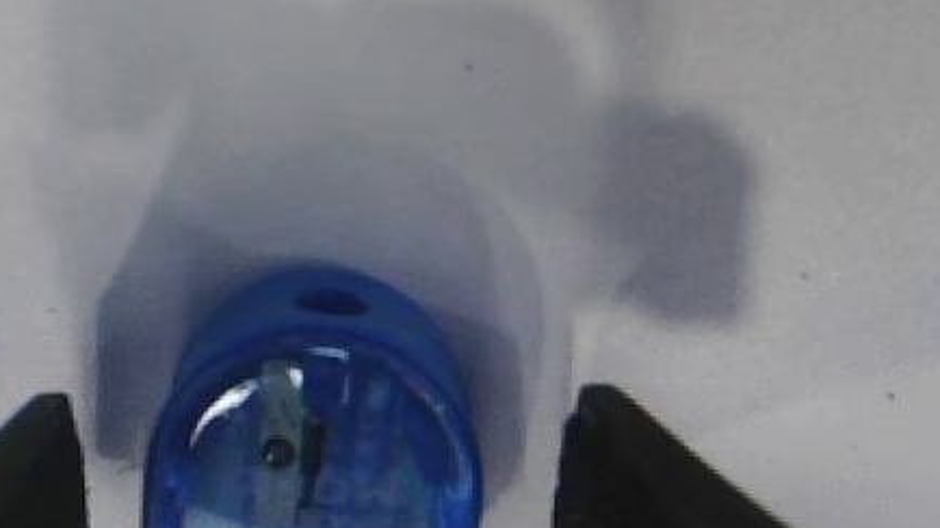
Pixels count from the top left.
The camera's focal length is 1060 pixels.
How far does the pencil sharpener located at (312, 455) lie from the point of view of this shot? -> ~113 mm
